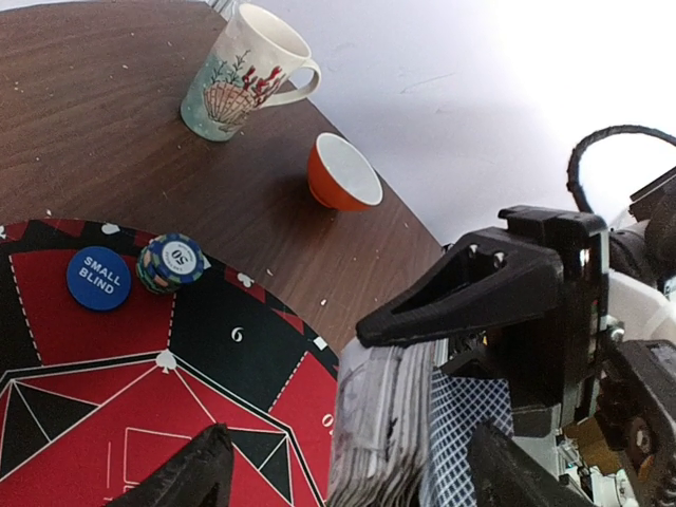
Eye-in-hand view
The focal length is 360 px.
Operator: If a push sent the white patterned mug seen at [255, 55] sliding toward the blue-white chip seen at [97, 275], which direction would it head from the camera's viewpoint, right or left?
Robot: left
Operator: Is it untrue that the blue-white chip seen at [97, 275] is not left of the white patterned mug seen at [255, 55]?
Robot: yes
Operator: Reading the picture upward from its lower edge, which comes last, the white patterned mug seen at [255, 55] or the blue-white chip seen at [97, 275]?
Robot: the white patterned mug
